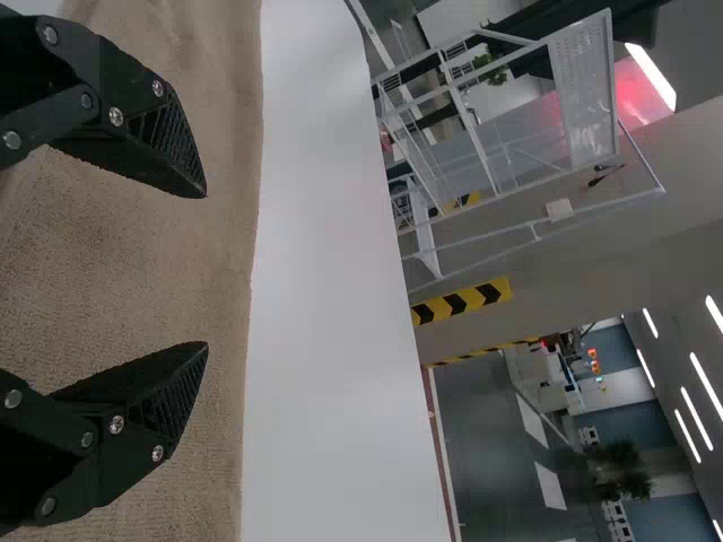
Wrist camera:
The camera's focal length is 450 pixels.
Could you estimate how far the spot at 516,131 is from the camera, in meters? About 2.7 metres
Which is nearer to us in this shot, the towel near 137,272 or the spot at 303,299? The towel near 137,272
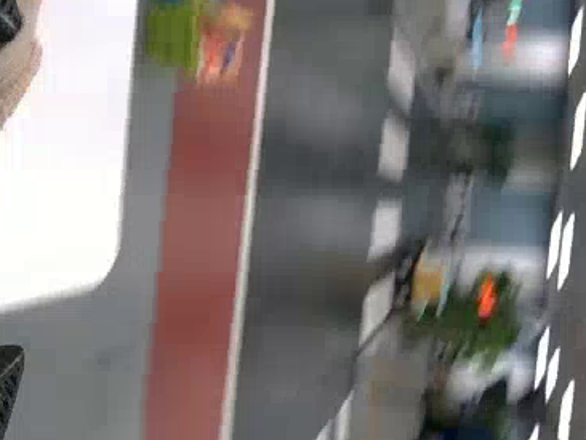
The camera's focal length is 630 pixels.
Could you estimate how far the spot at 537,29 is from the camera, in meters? About 13.1 metres
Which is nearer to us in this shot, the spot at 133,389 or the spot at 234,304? The spot at 133,389
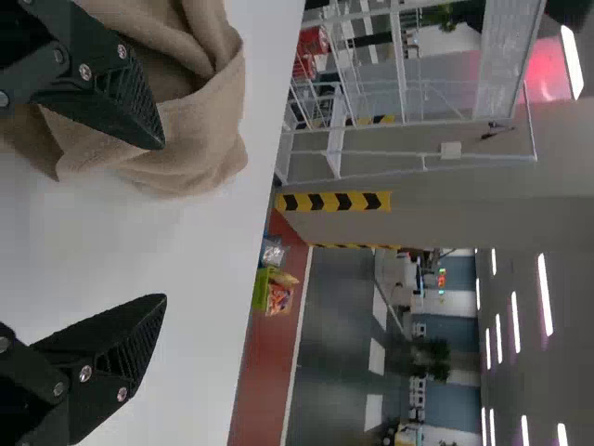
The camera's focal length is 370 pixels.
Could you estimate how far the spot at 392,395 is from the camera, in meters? About 9.0 metres
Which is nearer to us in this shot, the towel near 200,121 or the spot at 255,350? The towel near 200,121
